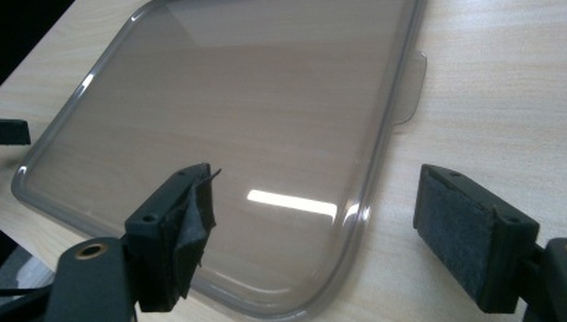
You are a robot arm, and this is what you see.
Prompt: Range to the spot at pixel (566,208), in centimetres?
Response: 10.1 centimetres.

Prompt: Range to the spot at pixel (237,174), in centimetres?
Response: 17.0 centimetres.

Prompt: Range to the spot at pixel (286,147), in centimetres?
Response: 16.4 centimetres.

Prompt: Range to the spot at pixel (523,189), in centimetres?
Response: 10.9 centimetres.

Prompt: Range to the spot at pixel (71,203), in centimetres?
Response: 22.7 centimetres.

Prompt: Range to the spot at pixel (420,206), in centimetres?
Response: 9.2 centimetres.

